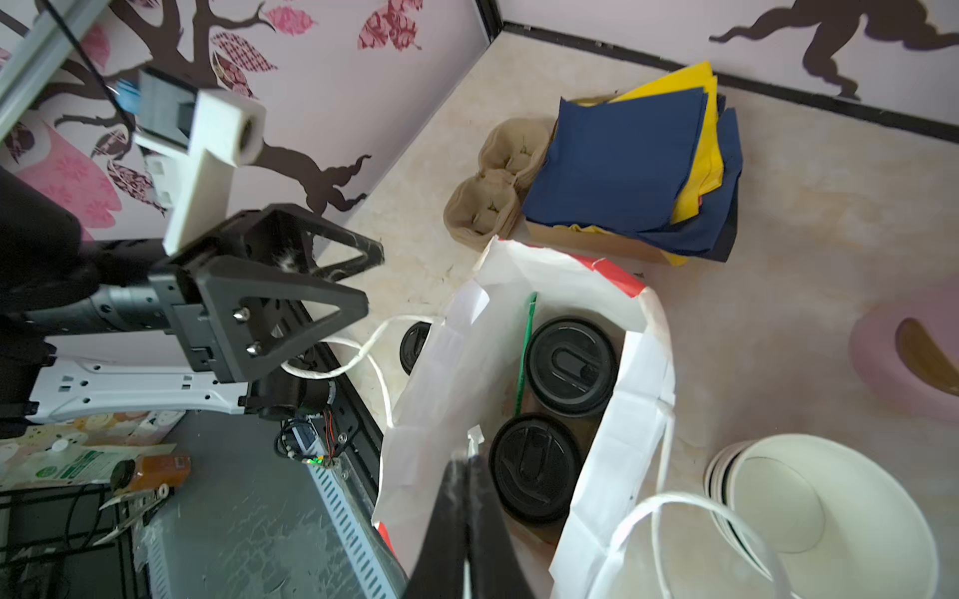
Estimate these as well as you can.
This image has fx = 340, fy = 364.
If a tag for the gripper must sit beside it facing away from the black sip lid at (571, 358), should it go on the gripper's left or right side?
A: right B: left
B
In a 180-degree rotated copy of this photo, is the gripper to the right of the black sip lid?
A: no B: yes
B
